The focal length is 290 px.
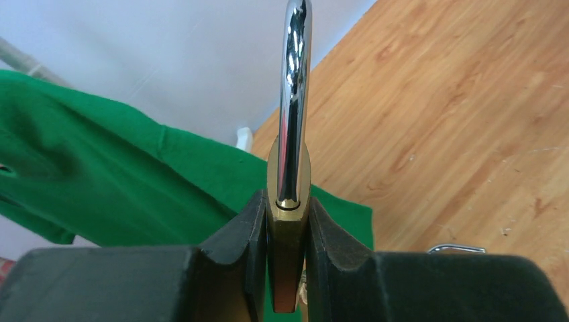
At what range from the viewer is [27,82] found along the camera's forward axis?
127 mm

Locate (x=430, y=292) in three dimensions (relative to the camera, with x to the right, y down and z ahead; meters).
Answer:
(0.016, 0.014, 0.032)

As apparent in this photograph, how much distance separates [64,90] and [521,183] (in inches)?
15.64

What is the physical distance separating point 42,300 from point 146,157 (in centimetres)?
14.0

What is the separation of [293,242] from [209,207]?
10.9 centimetres

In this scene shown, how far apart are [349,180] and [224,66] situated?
0.343 metres

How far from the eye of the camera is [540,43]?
1.247 feet

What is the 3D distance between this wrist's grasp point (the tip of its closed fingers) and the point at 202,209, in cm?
7.5

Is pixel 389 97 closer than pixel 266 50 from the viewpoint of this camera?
Yes

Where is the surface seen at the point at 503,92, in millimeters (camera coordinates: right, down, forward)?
(279, -93, 373)

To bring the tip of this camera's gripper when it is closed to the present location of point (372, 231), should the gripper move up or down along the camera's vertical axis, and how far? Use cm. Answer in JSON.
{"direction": "down", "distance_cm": 3.6}

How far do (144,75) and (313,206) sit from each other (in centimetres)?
51.5

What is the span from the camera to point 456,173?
0.353 m

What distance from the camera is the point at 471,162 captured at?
0.349 m

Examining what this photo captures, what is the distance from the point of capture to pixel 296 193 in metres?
0.093

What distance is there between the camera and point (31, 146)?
6.32 inches

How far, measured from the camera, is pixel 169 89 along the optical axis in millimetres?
549

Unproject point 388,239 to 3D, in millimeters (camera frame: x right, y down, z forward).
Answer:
(123, 94, 358)

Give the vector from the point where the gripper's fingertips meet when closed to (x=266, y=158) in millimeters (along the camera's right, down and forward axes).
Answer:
(-45, -29, 437)

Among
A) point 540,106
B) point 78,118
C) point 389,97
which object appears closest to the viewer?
point 78,118

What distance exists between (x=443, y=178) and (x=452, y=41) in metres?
0.257

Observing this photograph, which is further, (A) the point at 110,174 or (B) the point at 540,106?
(B) the point at 540,106

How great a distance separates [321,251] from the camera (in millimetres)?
75

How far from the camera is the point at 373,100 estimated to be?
0.503m

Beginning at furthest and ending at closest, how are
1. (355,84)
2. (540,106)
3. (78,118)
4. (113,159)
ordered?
(355,84) → (540,106) → (113,159) → (78,118)

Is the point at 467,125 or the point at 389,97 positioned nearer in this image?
the point at 467,125

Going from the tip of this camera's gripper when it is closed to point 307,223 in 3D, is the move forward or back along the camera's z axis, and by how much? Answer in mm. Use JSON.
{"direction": "back", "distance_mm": 48}
